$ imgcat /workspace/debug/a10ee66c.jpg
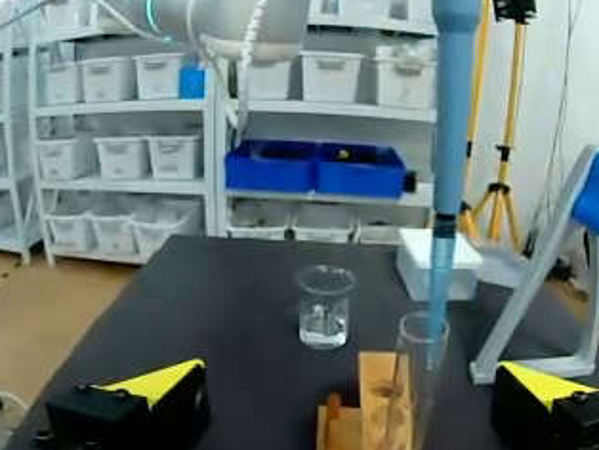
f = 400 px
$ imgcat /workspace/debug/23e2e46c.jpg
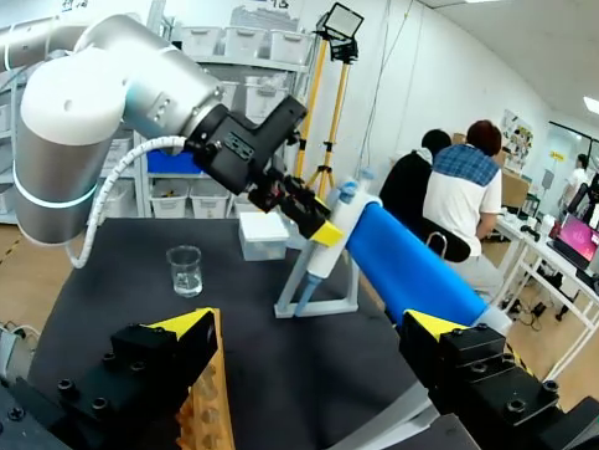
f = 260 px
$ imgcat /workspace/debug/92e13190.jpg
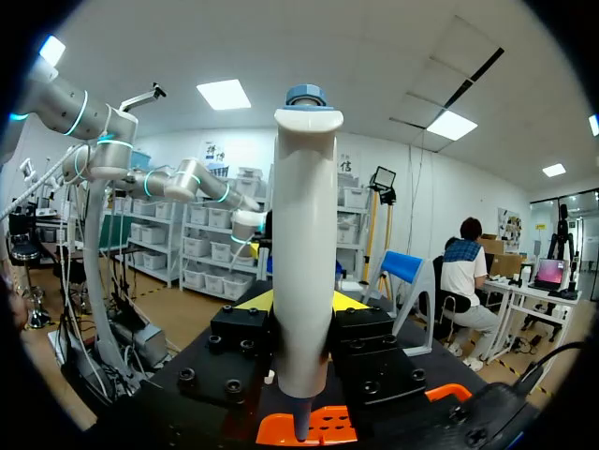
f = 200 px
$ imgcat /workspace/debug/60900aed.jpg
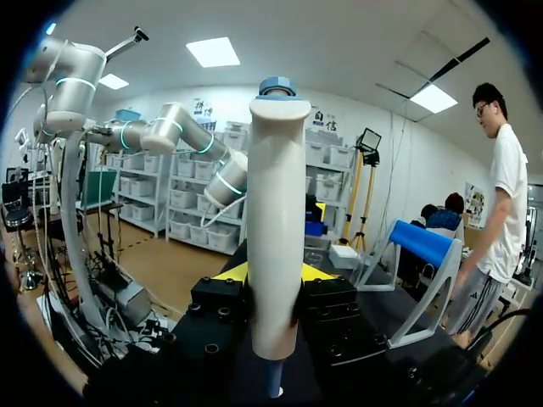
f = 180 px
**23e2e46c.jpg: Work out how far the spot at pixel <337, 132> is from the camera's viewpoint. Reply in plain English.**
That's 243 centimeters.

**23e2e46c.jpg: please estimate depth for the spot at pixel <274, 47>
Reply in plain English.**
Its depth is about 150 centimeters.

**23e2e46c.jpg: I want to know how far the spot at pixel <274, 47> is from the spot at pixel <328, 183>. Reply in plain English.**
~148 centimeters

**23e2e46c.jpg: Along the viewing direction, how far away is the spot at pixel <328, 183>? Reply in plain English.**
It's 266 centimeters away.

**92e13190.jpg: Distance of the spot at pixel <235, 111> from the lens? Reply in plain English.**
Somewhere near 249 centimeters.

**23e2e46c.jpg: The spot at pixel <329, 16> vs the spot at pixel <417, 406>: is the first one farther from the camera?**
yes

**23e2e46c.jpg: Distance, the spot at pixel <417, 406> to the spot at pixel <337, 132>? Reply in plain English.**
Close to 252 centimeters.

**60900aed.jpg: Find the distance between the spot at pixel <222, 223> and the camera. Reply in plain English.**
The depth is 249 centimeters.

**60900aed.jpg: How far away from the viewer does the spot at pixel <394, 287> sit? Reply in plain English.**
The depth is 50 centimeters.

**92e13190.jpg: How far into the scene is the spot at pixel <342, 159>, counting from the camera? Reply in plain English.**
Roughly 282 centimeters.

